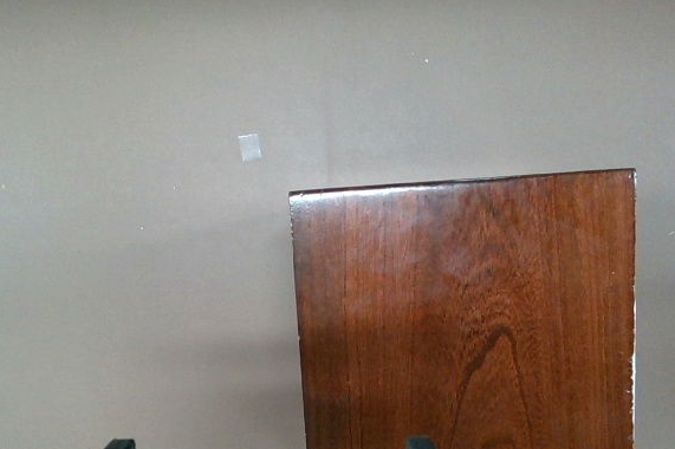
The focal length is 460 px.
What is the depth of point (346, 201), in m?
0.344
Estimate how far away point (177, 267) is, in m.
0.568
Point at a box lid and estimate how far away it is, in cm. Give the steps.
Pixel: (468, 362)
Edges: (301, 378), (632, 356)
Span in pixels = sqrt((632 - 301)^2 + (378 - 356)^2) = 332 px
Physical span ≈ 25.4 cm
Distance from the camera = focal length * physical span / span in pixels = 460 * 25.4 / 332 = 35.2 cm
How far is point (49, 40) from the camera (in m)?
0.545
